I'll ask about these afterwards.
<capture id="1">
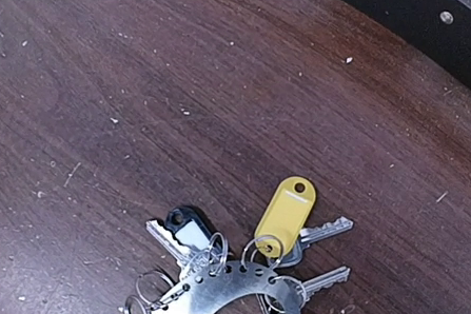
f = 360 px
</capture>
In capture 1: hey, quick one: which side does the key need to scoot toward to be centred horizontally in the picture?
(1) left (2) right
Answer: 1
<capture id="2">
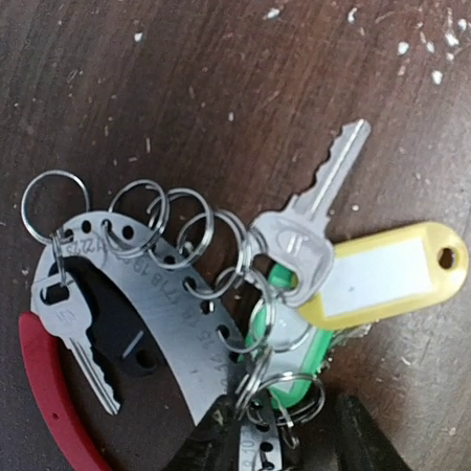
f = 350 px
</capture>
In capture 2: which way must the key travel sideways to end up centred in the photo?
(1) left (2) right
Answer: 2
